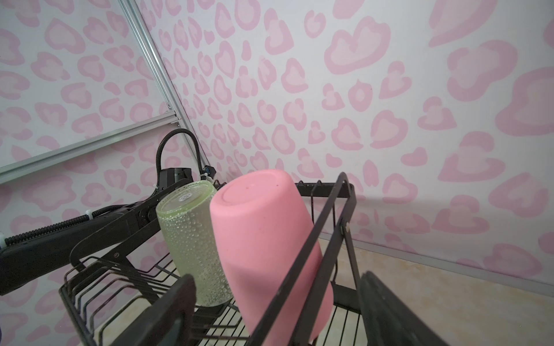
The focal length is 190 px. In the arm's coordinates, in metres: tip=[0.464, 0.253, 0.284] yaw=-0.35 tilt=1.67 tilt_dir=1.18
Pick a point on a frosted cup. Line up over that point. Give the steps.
Frosted cup: at (183, 208)
Spot straight below the gripper: (290, 323)
Offset right in the image ≈ -0.075 m
Offset up in the image ≈ 0.078 m
Image right, in the arm's axes = (cos(yaw), sin(yaw)) = (cos(-0.35), sin(-0.35)) = (0.939, -0.343)
Image up, in the arm's axes = (-sin(yaw), cos(yaw)) = (0.343, 0.939)
Move = offset right * image right + offset up * image up = -0.075 * (0.939, -0.343) + 0.078 * (0.343, 0.939) = (-0.044, 0.099) m
New position = tip + move = (0.464, 0.253) + (-0.044, 0.099) = (0.420, 0.352) m
Length of the move = sqrt((-0.044)^2 + 0.099^2) = 0.108 m
Lined up before the move (within 0.02 m)? 0.108 >= 0.02, so no
